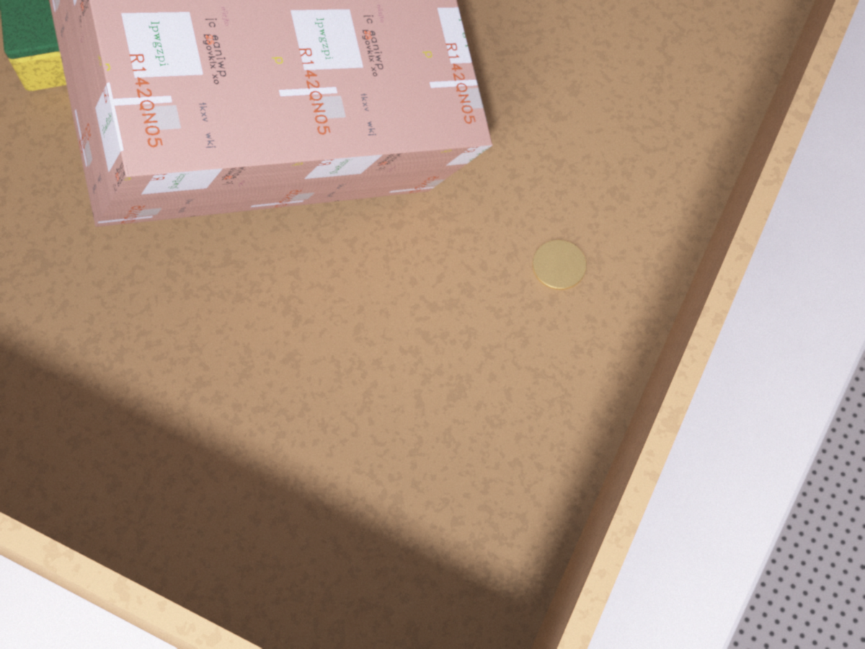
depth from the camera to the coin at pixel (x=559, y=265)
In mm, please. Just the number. 508
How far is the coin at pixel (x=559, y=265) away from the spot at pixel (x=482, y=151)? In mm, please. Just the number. 68
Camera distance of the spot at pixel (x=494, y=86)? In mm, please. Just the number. 547
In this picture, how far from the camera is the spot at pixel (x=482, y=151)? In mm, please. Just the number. 475
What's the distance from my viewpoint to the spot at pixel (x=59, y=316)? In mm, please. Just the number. 497
